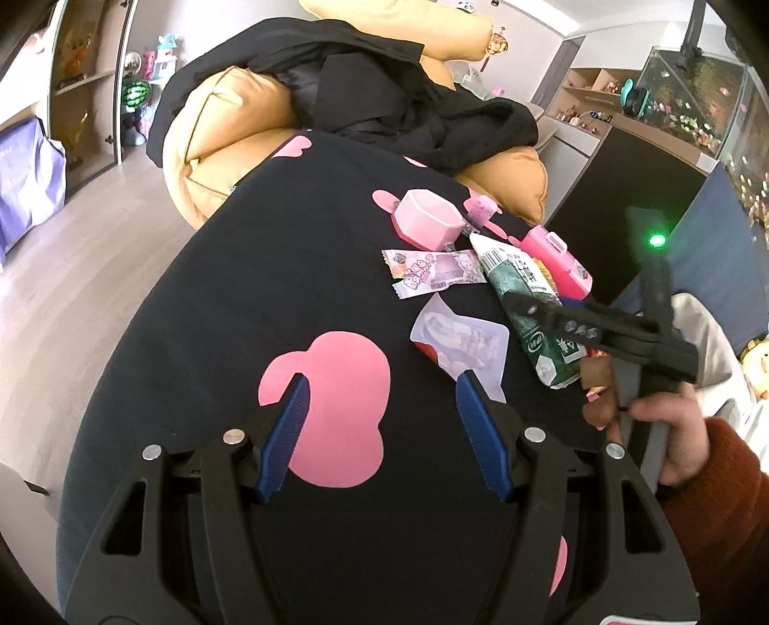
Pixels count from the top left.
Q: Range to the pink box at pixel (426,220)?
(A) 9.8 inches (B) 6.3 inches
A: A
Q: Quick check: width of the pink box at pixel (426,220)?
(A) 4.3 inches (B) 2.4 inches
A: B
